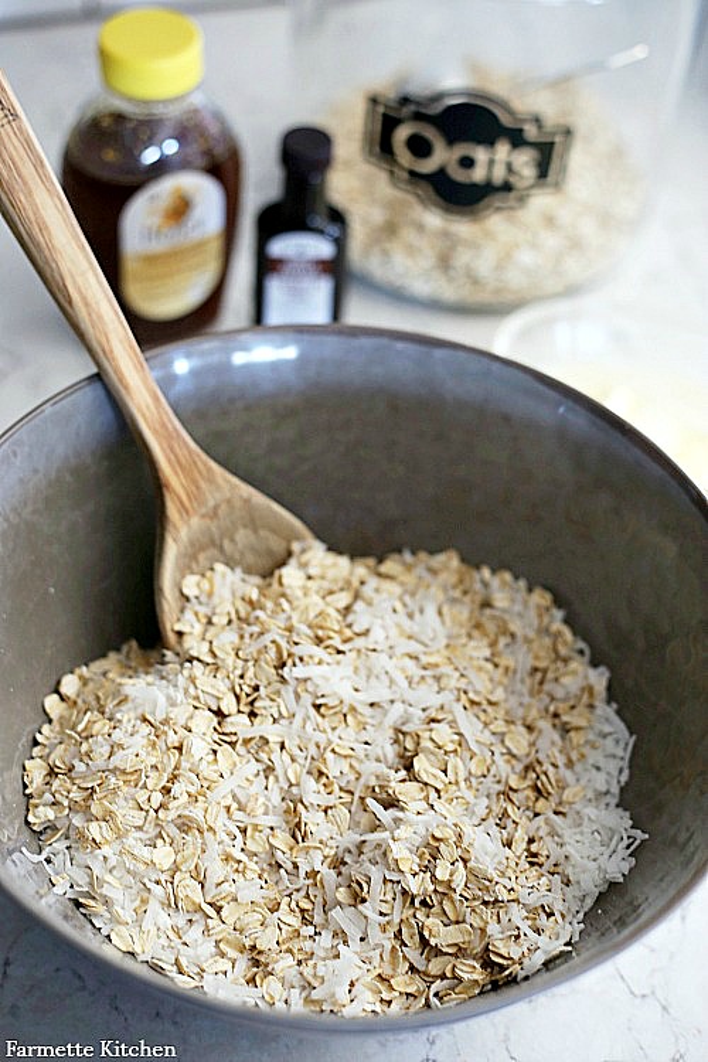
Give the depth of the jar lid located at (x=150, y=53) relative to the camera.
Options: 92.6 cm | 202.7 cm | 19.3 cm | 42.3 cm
92.6 cm
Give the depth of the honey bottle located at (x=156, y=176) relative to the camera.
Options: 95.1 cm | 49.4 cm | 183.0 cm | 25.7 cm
95.1 cm
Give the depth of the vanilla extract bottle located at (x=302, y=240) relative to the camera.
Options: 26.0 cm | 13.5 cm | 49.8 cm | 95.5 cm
95.5 cm
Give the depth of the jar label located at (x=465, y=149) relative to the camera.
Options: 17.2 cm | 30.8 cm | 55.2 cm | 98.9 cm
98.9 cm
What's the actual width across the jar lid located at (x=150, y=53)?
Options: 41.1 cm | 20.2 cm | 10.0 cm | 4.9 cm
4.9 cm
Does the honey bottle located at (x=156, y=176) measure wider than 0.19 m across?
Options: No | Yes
No
